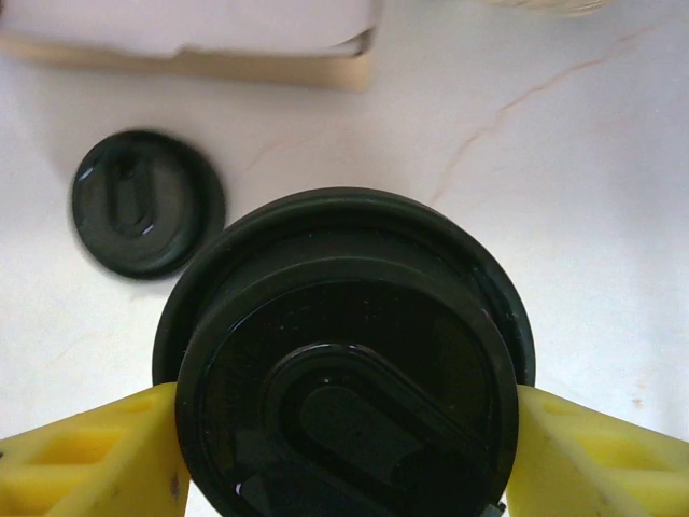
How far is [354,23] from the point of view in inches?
7.98

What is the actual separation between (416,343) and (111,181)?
0.21 m

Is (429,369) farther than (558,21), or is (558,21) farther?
(558,21)

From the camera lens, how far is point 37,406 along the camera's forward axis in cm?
27.9

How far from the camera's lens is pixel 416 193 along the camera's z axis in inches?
9.86

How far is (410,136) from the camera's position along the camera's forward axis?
24.7 centimetres

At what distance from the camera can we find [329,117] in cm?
24.9

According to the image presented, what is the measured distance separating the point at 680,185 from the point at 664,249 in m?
0.04

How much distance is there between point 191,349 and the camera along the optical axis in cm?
8.2

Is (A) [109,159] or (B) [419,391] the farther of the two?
(A) [109,159]

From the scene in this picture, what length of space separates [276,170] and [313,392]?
7.56 inches

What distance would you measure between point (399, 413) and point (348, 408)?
0.40 inches

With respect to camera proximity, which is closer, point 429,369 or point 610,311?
point 429,369

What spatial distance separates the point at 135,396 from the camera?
8.4cm

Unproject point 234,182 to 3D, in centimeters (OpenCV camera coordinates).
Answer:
(-6.6, -4.6, 25.6)

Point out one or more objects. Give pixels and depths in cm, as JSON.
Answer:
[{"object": "upright takeout coffee", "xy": [345, 324], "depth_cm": 8.1}]

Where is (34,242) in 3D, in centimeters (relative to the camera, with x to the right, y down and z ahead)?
(-19.6, -1.0, 26.7)

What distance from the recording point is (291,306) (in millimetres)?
80
